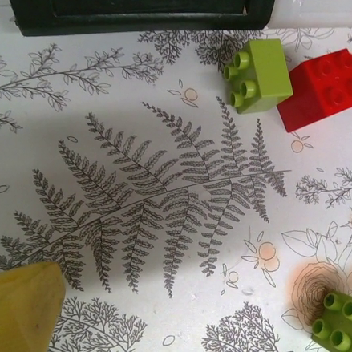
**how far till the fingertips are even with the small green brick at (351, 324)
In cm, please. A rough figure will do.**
4 centimetres

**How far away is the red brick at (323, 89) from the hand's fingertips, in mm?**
112 millimetres

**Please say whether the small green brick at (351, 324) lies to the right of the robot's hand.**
yes

